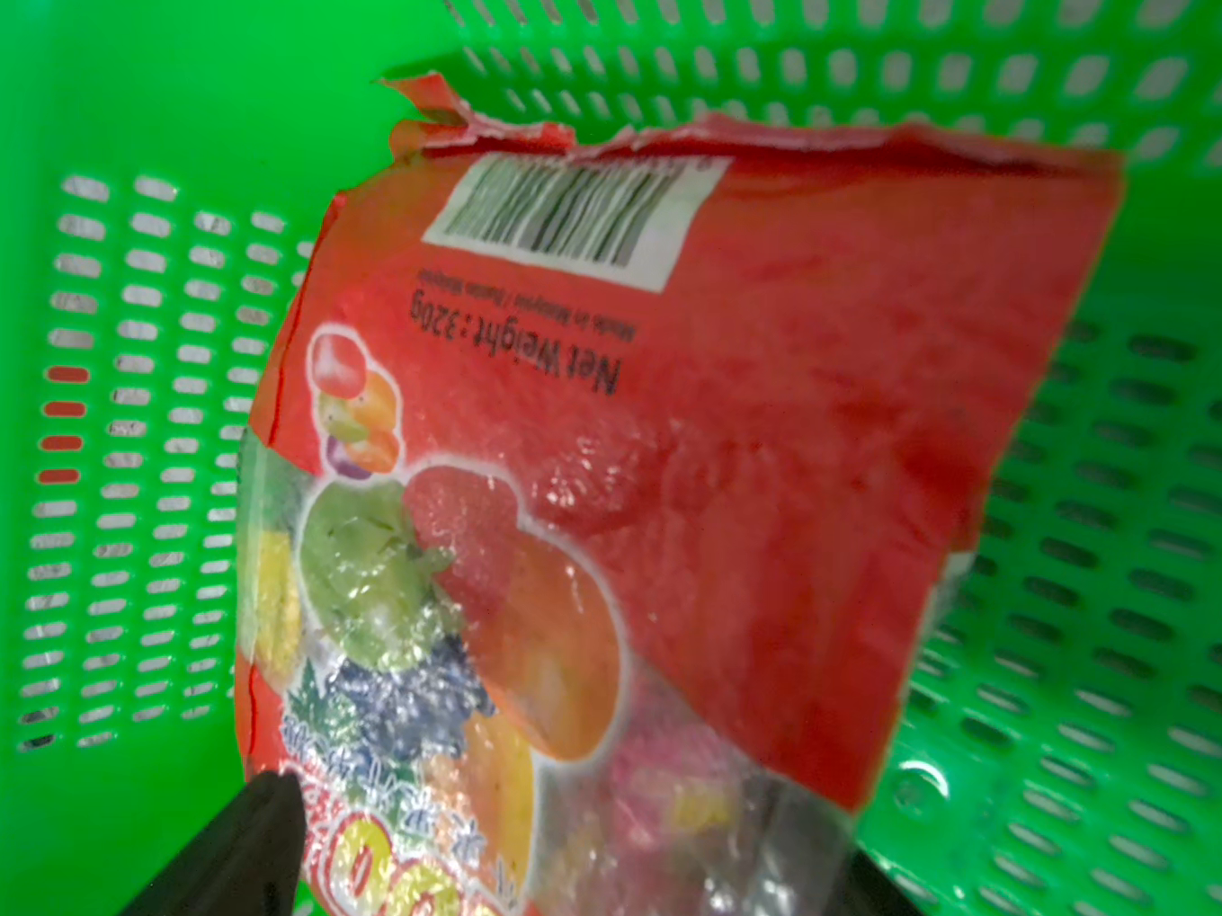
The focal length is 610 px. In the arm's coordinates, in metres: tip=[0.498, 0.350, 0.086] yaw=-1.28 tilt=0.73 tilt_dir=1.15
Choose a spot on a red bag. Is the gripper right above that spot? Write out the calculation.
Red bag: pixel (651, 381)
Going straight down, the gripper lands at: (529, 798)
Offset right in the picture ≈ 0.022 m
Offset up in the picture ≈ 0.059 m
Picture right, in the arm's axes = (cos(yaw), sin(yaw)) = (cos(-1.28), sin(-1.28)) = (0.287, -0.958)
Picture up, in the arm's axes = (-sin(yaw), cos(yaw)) = (0.958, 0.287)
Move = offset right × picture right + offset up × picture up = 0.022 × (0.287, -0.958) + 0.059 × (0.958, 0.287) = (0.063, -0.004) m
Goal = tip + move = (0.498, 0.350) + (0.063, -0.004) = (0.561, 0.346) m
Distance to move = √(0.063² + (-0.004)²) = 0.063 m
Lined up (within 0.02 m)? 0.063 ≥ 0.02, so no
